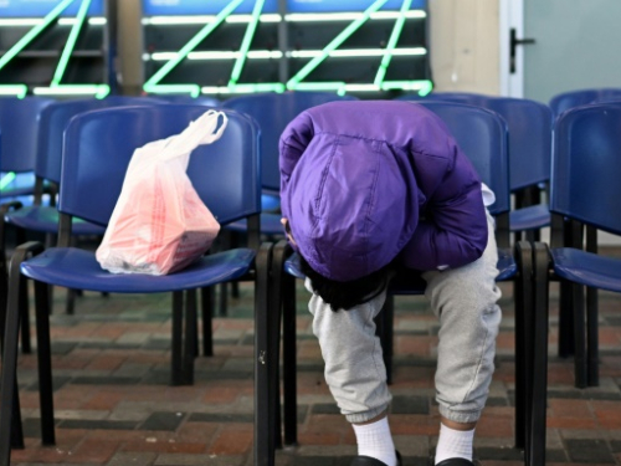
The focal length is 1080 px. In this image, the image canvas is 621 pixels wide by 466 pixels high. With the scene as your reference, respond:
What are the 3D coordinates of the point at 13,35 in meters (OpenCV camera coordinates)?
(-1.86, -1.24, 6.78)

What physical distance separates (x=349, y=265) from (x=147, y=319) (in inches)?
92.3

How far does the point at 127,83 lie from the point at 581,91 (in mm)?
3317

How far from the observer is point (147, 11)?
6.61 m

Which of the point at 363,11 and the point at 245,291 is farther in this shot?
the point at 363,11

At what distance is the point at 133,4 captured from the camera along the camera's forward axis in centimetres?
690

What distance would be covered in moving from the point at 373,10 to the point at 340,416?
4031mm

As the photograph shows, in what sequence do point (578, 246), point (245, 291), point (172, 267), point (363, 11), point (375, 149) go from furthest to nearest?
point (363, 11)
point (245, 291)
point (578, 246)
point (172, 267)
point (375, 149)

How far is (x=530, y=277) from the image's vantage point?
2.30 metres

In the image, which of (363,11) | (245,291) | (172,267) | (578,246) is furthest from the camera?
(363,11)

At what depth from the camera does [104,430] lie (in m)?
2.77

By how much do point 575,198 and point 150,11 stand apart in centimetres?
442

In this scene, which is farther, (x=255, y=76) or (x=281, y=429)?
(x=255, y=76)

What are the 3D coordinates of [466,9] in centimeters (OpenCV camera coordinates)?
(96, -137, 661)

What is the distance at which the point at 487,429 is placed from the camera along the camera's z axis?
2.73 m

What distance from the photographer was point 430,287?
2275mm

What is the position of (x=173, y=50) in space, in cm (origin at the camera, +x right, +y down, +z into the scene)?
(-85, -113, 669)

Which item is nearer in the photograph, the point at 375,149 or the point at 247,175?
the point at 375,149

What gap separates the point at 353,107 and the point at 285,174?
201 mm

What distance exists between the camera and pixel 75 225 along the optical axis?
3.63 m

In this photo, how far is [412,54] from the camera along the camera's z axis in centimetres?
648

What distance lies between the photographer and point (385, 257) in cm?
200

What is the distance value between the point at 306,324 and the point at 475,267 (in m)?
1.86
